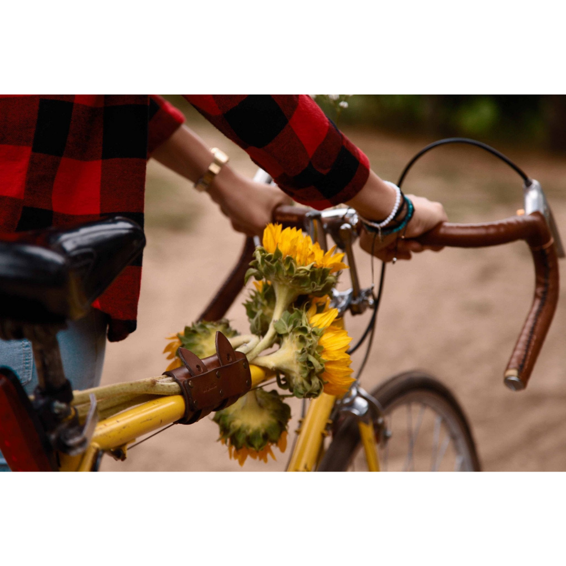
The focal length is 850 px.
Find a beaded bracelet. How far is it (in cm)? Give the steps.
Location: (391, 230)
Opposite edges: (368, 231), (414, 210)
Apparent size = sqrt((414 - 368)**2 + (231 - 210)**2) = 51 px
Real size ~ 6.0 cm
Depth = focal length * real size / apparent size = 850 * 6.0 / 51 = 100.0 cm
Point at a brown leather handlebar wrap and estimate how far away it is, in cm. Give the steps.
Location: (541, 278)
Opposite edges: (494, 222), (528, 380)
Apparent size = sqrt((528 - 494)**2 + (380 - 222)**2) = 162 px
Real size ~ 19.6 cm
Depth = focal length * real size / apparent size = 850 * 19.6 / 162 = 102.8 cm
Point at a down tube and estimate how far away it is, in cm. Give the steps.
Location: (312, 434)
Opposite edges: (298, 471), (326, 393)
Apparent size = sqrt((326 - 298)**2 + (471 - 393)**2) = 83 px
Real size ~ 10.8 cm
Depth = focal length * real size / apparent size = 850 * 10.8 / 83 = 110.6 cm
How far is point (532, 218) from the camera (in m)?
1.038
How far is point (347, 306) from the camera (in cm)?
113.7
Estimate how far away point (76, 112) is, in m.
0.891
